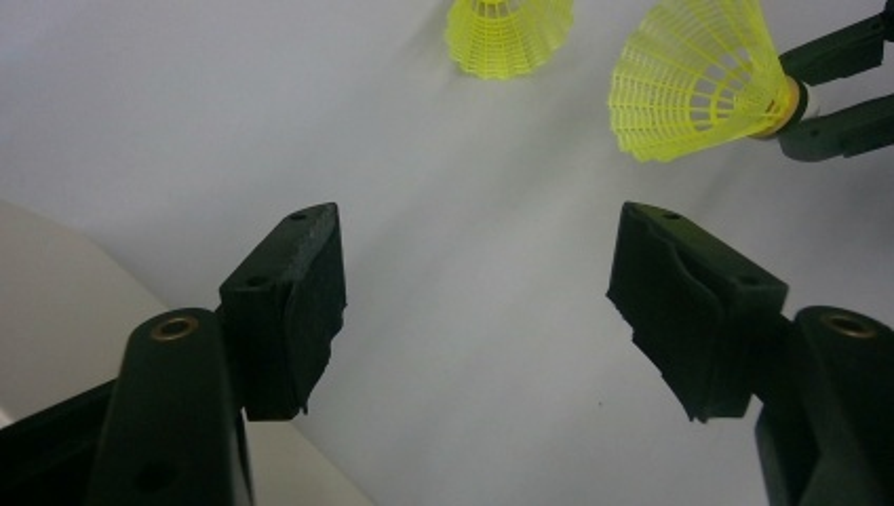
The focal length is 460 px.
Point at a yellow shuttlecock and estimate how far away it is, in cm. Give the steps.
Pixel: (504, 36)
Edge pixels: (448, 40), (564, 40)
Span in the image = 564 − 448 = 116 px
Physical span ≈ 6.2 cm
Depth = focal length × physical span ÷ span in the image = 460 × 6.2 ÷ 116 = 24.6 cm
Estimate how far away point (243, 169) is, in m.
0.234
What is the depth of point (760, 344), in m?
0.074
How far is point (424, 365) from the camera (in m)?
0.226
